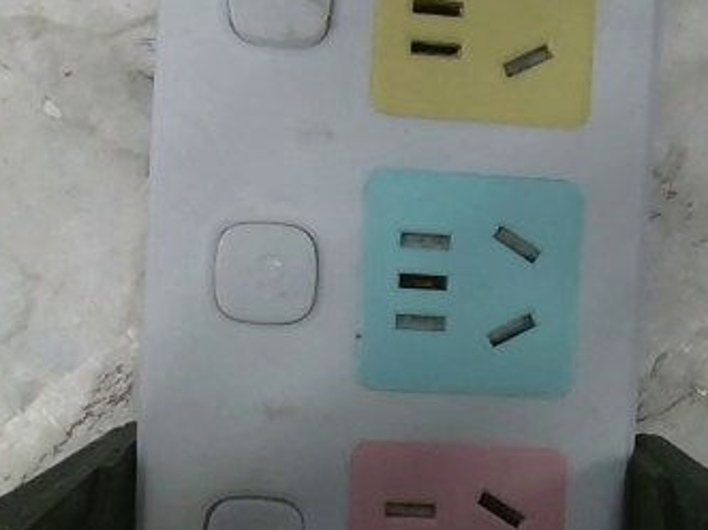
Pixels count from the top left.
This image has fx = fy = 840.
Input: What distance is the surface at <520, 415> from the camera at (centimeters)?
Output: 13 centimetres
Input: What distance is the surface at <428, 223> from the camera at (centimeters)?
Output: 13 centimetres
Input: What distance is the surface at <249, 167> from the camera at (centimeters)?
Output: 13 centimetres
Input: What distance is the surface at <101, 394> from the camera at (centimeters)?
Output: 16 centimetres
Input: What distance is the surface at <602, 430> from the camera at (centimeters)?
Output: 13 centimetres
